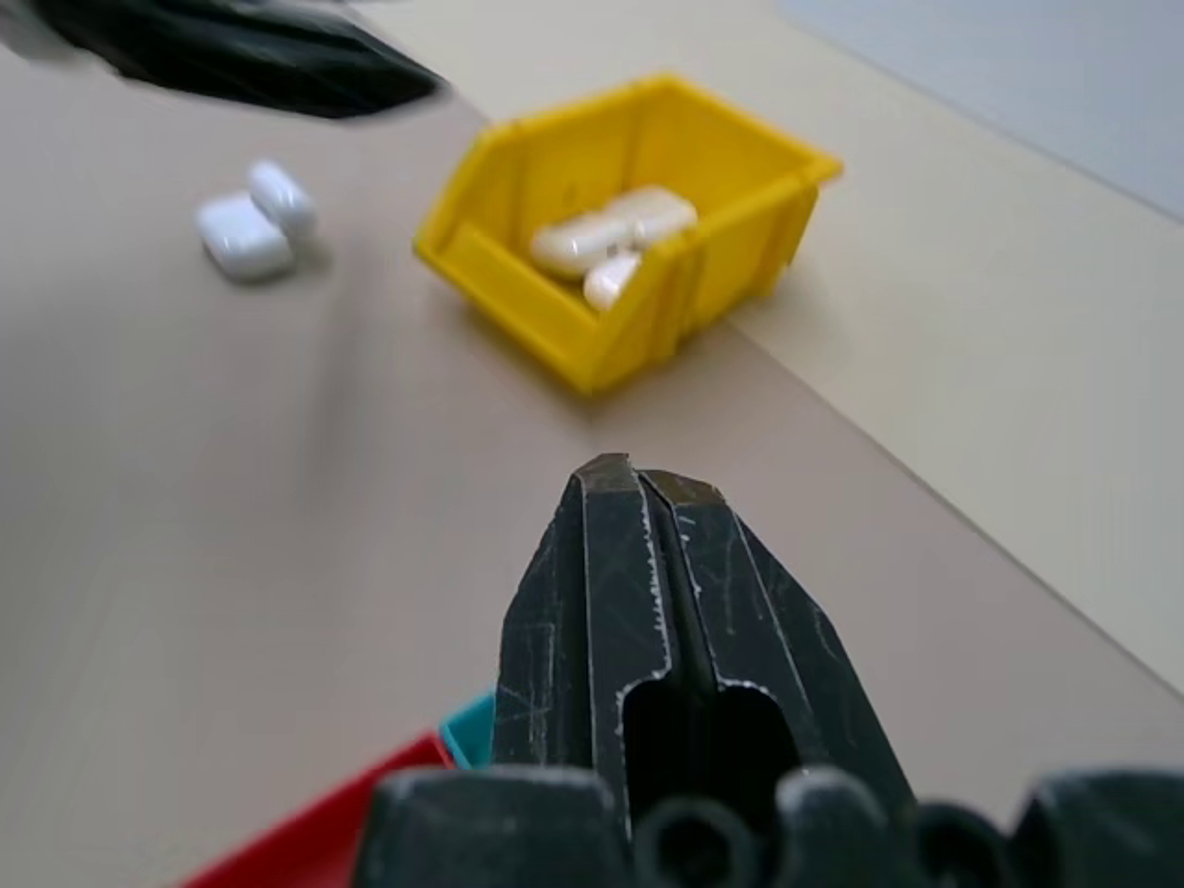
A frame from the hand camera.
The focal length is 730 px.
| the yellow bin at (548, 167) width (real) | 0.152 meters. |
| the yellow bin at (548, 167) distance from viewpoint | 0.346 meters. |
